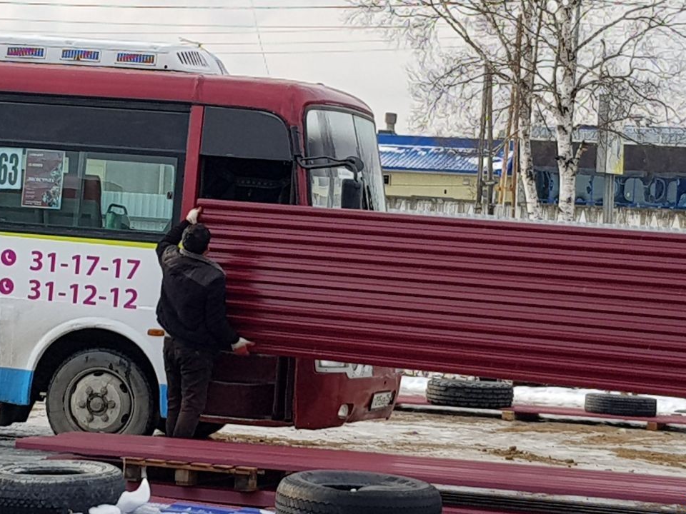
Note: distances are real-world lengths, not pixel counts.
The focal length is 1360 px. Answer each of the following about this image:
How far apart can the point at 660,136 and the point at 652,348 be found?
25.5 meters

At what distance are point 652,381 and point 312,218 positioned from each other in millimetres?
2785

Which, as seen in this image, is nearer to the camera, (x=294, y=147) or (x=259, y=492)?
(x=259, y=492)

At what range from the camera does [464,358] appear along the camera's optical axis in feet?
33.0

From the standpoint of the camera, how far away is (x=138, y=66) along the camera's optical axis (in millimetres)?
11694

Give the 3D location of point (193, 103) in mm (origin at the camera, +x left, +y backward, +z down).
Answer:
(1211, -11015, -1246)

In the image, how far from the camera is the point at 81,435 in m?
10.0

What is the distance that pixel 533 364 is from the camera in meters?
9.90

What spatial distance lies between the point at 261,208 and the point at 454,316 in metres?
1.71

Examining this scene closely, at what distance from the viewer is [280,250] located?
10389 mm

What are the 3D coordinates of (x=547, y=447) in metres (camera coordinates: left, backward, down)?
(-1.98, -13.18, 1.86)

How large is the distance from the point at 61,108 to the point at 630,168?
52.8 m

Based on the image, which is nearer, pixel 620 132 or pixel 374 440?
pixel 374 440

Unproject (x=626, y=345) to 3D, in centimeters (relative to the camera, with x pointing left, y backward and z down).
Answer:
(-204, -978, 64)

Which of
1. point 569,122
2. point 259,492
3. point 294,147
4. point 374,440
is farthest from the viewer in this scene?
point 569,122

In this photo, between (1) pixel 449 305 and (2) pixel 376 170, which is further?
(2) pixel 376 170

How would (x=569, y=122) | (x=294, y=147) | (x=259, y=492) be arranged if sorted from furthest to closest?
(x=569, y=122) → (x=294, y=147) → (x=259, y=492)

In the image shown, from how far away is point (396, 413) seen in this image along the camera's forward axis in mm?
15658

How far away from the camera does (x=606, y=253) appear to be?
988 centimetres

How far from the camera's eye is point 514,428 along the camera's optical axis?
48.6ft

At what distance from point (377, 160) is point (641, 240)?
300cm

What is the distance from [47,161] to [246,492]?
11.9ft

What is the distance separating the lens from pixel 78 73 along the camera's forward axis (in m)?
11.4
